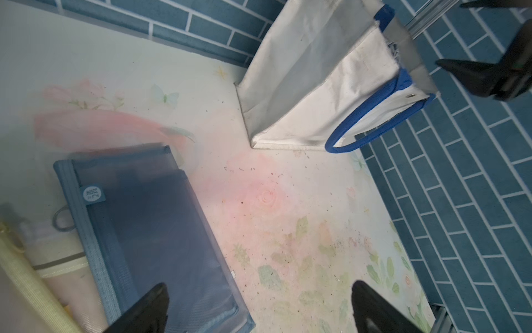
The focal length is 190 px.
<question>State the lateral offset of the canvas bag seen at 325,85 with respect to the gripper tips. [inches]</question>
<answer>3.7 to the right</answer>
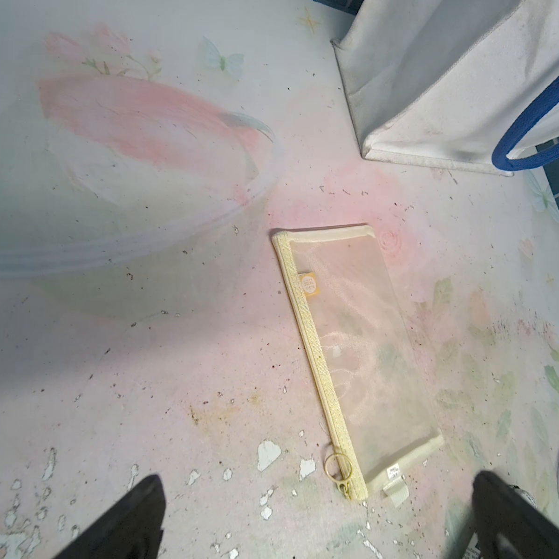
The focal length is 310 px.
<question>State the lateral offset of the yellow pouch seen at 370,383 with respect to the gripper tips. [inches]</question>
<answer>2.0 to the right</answer>
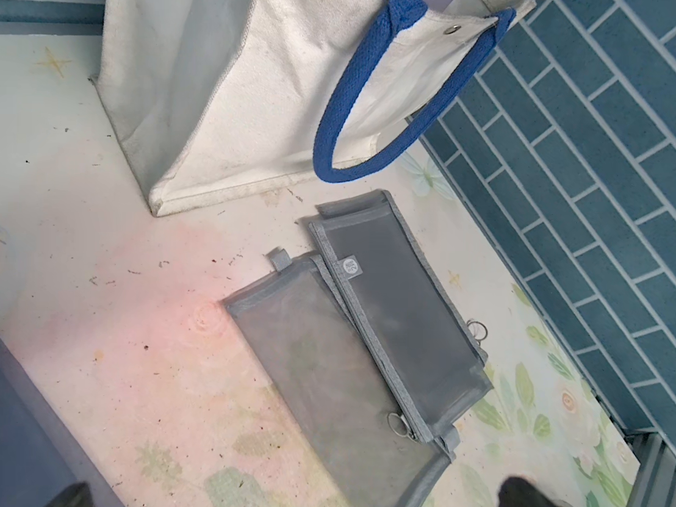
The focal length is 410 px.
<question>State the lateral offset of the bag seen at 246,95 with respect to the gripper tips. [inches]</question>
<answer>1.4 to the left</answer>
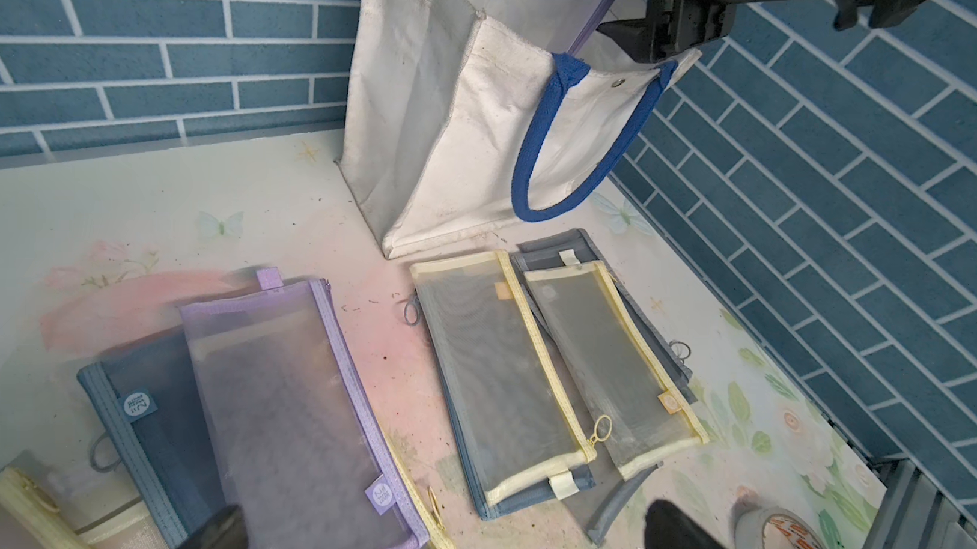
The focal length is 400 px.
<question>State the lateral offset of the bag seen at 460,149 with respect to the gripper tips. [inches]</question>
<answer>0.5 to the right</answer>
